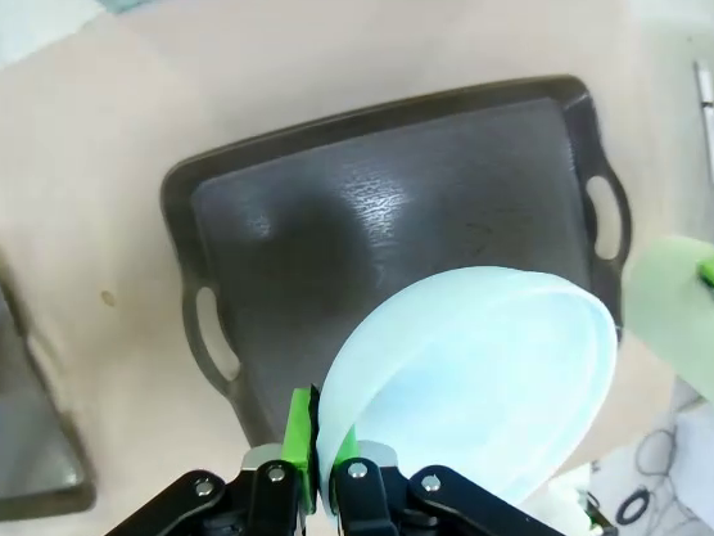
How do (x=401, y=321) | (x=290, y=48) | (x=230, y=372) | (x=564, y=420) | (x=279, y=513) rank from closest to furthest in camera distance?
(x=279, y=513) → (x=401, y=321) → (x=564, y=420) → (x=290, y=48) → (x=230, y=372)

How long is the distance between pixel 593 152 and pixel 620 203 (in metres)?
0.063

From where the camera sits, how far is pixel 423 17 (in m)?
0.371

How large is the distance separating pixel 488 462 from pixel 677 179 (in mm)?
1718

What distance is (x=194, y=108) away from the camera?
0.355 meters

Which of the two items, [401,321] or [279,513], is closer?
[279,513]

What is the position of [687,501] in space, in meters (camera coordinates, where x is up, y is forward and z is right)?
(-1.118, 1.653, 1.613)

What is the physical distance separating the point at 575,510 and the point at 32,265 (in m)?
0.787

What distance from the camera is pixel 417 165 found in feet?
1.275

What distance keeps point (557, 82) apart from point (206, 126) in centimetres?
31.4

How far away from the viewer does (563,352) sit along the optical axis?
0.533 ft

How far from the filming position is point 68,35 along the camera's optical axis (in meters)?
0.322

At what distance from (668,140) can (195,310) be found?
169.0cm

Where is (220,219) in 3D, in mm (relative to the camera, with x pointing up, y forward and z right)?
(41, 372, -112)

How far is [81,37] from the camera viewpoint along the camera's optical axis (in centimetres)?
32.5

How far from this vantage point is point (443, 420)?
0.174 m

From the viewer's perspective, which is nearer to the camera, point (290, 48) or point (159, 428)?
point (290, 48)

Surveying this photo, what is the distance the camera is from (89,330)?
37.2 cm

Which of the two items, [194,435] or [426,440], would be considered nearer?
[426,440]

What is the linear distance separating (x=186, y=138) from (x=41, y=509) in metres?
0.417

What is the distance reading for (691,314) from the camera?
0.578 ft

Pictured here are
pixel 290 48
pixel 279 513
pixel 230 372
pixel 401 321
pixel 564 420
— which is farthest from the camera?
pixel 230 372

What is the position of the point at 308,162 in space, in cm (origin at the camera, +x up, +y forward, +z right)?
(8.6, 37.5, -3.9)
